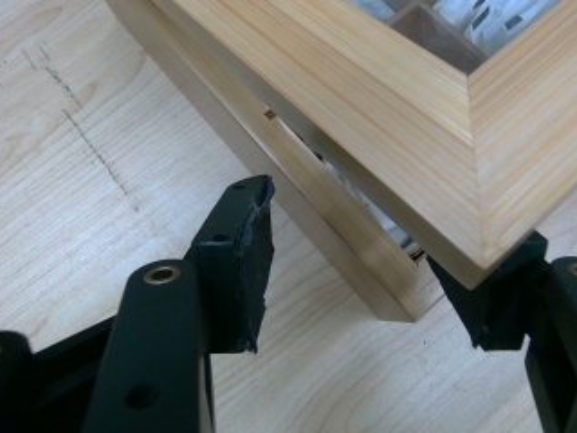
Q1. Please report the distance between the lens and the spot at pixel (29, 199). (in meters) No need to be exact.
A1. 0.21 meters

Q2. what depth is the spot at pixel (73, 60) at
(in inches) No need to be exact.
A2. 9 inches

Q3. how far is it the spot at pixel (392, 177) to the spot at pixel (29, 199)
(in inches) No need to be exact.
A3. 8 inches

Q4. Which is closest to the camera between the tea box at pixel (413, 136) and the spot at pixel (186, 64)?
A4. the tea box at pixel (413, 136)

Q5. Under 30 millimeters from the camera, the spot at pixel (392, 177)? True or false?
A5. false

